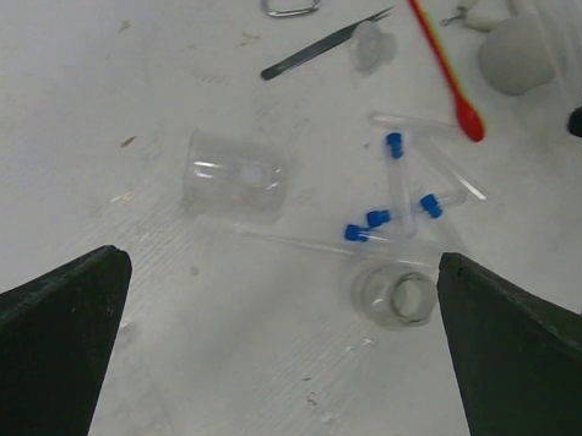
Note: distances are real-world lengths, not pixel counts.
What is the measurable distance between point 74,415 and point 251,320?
284mm

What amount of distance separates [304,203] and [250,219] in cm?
4.4

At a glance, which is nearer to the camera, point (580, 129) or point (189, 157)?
point (580, 129)

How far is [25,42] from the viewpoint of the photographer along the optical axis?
1.303ft

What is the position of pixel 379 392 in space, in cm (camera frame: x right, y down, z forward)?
(6.7, 13.3, 40.7)

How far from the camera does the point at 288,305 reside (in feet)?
1.326

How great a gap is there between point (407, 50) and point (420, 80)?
2.7cm

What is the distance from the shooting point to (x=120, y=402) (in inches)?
15.03

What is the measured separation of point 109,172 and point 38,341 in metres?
0.313

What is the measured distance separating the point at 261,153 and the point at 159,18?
13.4 cm

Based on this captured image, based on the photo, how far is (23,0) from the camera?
40.0 cm

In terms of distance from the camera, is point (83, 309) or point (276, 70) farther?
point (276, 70)

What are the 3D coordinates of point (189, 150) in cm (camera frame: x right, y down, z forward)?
(-7.8, -5.2, 40.6)

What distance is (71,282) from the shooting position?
0.115m

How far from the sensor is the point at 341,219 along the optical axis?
41.6 centimetres

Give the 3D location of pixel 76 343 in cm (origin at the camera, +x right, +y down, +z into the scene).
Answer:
(-4.7, 2.8, 11.8)

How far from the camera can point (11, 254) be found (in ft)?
1.252

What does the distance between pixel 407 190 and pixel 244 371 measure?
0.619ft

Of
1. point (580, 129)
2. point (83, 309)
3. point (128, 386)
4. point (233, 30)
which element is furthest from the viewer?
point (233, 30)

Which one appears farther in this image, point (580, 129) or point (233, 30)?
point (233, 30)

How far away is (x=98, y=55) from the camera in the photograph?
1.325ft

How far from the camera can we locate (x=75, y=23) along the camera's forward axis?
0.404 meters

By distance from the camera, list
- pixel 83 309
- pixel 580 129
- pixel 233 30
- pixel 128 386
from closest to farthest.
pixel 83 309 < pixel 580 129 < pixel 128 386 < pixel 233 30
